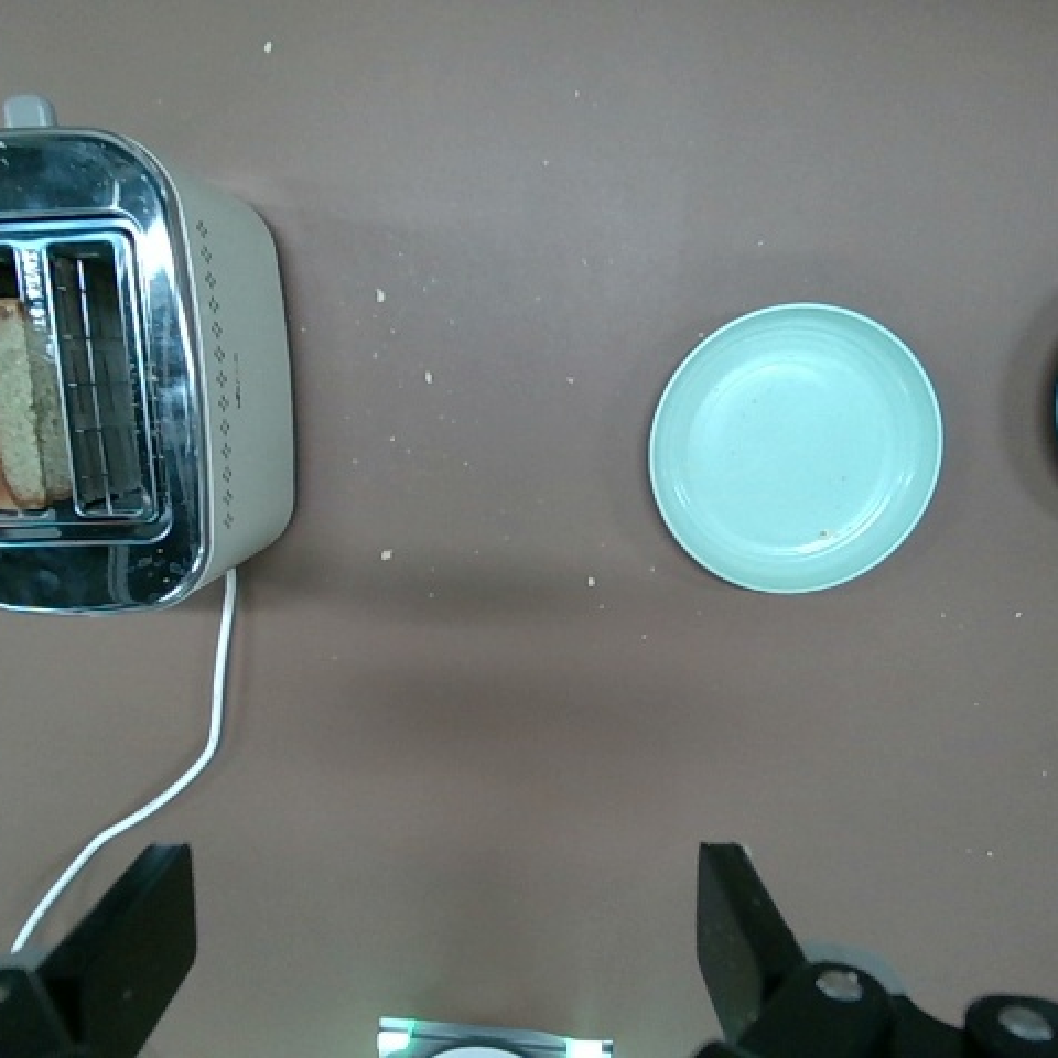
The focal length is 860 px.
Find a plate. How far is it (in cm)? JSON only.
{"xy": [796, 424], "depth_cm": 59.5}
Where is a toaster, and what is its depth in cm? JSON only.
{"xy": [139, 270], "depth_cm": 42.3}
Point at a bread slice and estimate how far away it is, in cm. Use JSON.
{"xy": [3, 384], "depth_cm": 40.7}
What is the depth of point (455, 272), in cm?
59.2
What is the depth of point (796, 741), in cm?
64.7
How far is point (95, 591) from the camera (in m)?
0.456
